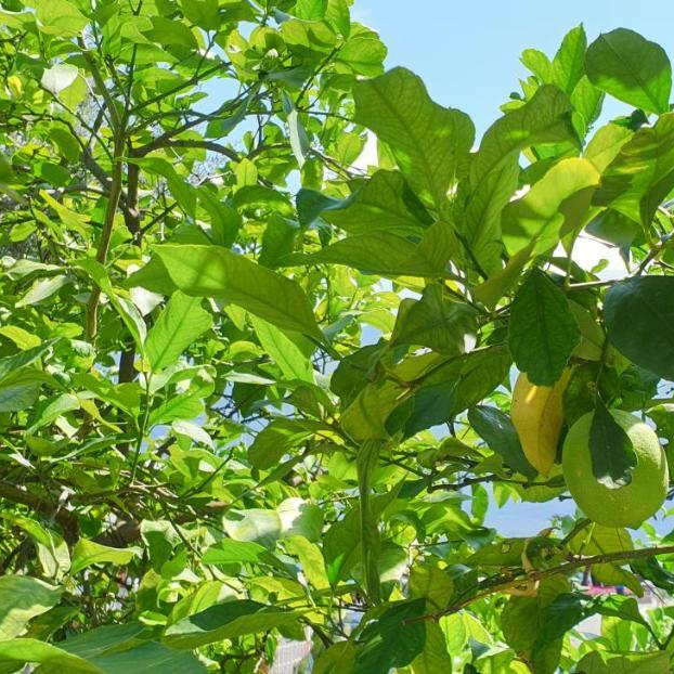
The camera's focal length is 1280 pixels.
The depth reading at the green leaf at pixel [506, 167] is six hundred thirty-two millimetres.
